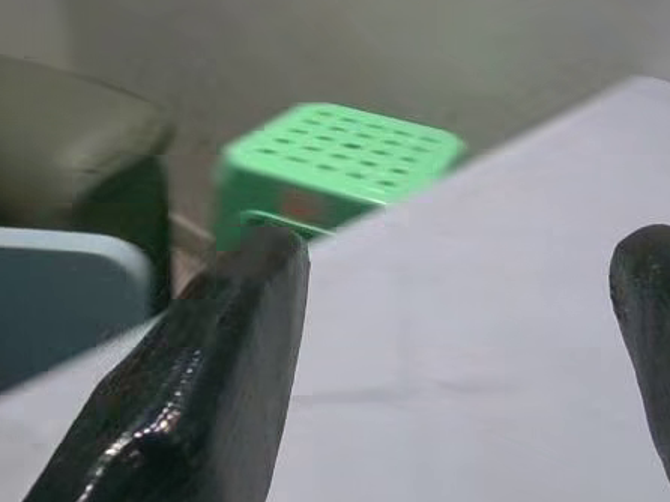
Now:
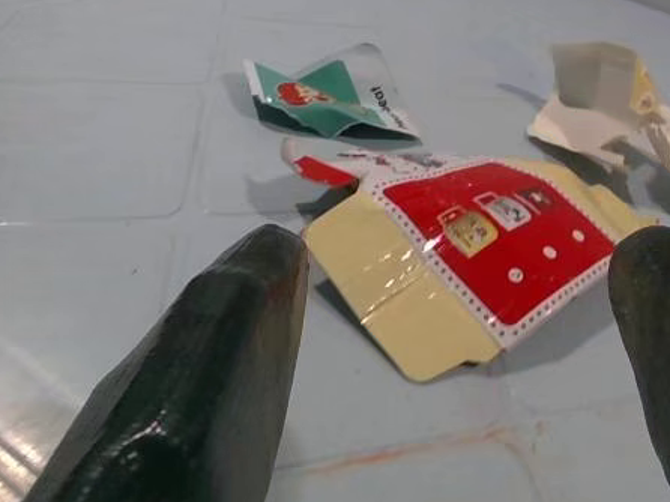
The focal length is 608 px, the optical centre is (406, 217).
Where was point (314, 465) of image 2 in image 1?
out of view
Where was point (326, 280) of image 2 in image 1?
out of view
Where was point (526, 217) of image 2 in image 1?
out of view
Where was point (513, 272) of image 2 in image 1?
out of view
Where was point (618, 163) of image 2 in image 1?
out of view
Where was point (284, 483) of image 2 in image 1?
out of view
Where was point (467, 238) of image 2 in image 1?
out of view
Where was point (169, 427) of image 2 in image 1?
on the gripper
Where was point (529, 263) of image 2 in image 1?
out of view
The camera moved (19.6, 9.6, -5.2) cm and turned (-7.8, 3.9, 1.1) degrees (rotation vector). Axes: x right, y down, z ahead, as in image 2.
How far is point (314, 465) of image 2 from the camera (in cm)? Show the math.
In image 1: out of view, so can't triangulate
Estimated depth ≈ 16.3 cm
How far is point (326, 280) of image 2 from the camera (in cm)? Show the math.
In image 1: out of view, so can't triangulate
Estimated depth ≈ 22.4 cm
